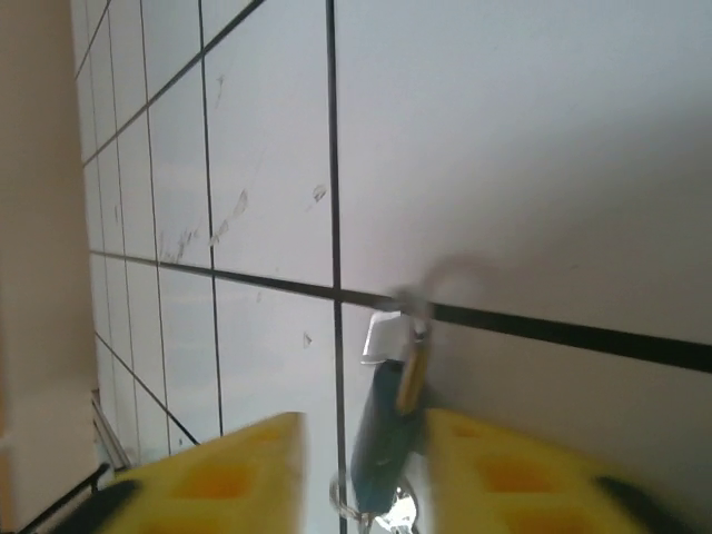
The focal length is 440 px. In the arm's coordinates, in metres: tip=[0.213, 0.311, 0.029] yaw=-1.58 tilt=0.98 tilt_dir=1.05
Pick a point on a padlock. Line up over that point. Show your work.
Padlock: pixel (388, 417)
Spot straight below the gripper: (399, 422)
Error right in the picture ≈ -0.004 m
Error up in the picture ≈ 0.001 m
Picture right, in the arm's axes = (cos(yaw), sin(yaw)) = (cos(-1.58), sin(-1.58)) = (-0.009, -1.000)
Picture up, in the arm's axes = (-sin(yaw), cos(yaw)) = (1.000, -0.009)
Move = error right · picture right + error up · picture up = -0.004 · (-0.009, -1.000) + 0.001 · (1.000, -0.009) = (0.001, 0.004) m
New position = tip + move = (0.213, 0.311) + (0.001, 0.004) = (0.214, 0.315) m
Distance to move = √(0.001² + 0.004²) = 0.004 m
Lined up before moving (within 0.02 m)? 0.004 < 0.02, so yes
